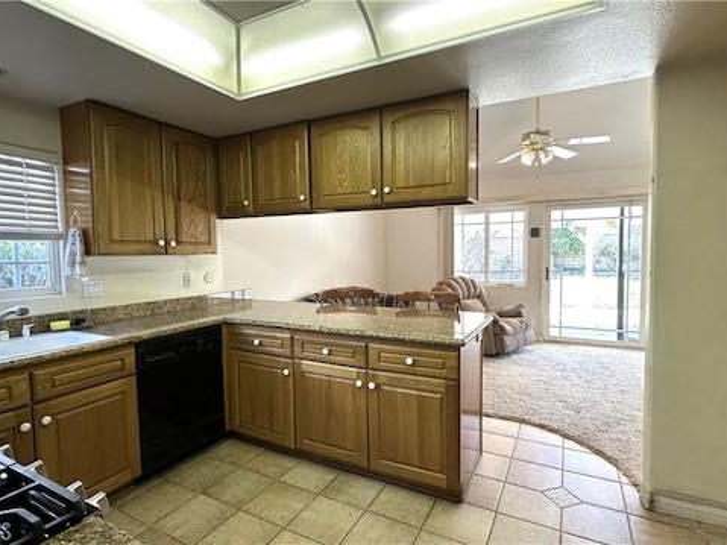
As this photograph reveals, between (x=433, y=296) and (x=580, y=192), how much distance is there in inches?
118

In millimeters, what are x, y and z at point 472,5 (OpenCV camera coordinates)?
(449, -1100, 1684)

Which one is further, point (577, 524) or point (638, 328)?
point (638, 328)

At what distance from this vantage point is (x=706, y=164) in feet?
6.22

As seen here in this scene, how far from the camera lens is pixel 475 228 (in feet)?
20.7

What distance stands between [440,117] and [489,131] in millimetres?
2402

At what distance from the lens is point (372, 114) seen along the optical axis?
2479mm

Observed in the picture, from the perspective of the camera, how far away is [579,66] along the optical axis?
194 centimetres

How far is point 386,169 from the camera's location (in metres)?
2.45

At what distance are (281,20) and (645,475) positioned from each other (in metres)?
2.95

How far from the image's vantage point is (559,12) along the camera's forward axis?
1.53 m

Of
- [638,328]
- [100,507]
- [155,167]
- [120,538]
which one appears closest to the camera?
[120,538]

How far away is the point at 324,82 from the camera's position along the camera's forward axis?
6.88 feet

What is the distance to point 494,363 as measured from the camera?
466 cm

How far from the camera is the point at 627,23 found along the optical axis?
1.58 meters

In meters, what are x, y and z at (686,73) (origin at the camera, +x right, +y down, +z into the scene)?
(1.50, -0.92, 1.90)

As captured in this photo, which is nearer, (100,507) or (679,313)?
(100,507)

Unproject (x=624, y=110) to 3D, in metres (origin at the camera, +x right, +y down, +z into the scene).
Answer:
(2.46, -1.53, 3.86)

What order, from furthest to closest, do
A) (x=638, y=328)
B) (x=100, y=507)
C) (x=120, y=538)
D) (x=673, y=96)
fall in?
(x=638, y=328)
(x=673, y=96)
(x=100, y=507)
(x=120, y=538)

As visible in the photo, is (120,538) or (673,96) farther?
(673,96)

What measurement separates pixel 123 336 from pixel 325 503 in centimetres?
137

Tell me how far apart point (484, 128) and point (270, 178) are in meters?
2.53

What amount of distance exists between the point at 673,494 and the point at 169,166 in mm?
3448
